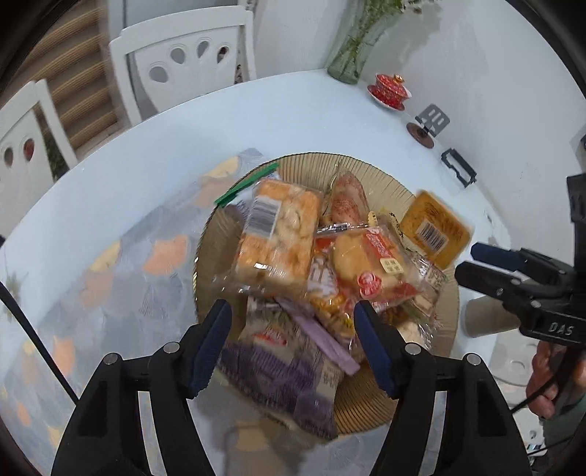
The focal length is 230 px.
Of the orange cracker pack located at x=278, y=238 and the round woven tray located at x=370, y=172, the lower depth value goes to the orange cracker pack.
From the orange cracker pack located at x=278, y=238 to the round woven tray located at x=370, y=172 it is 15.6 cm.
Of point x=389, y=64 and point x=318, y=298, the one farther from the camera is point x=389, y=64.
